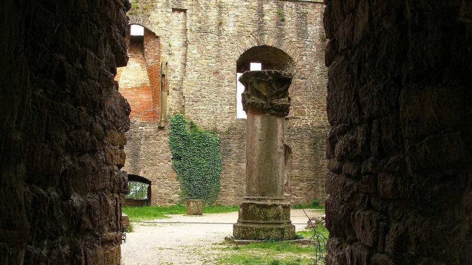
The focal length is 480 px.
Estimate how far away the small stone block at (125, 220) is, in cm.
1132.8
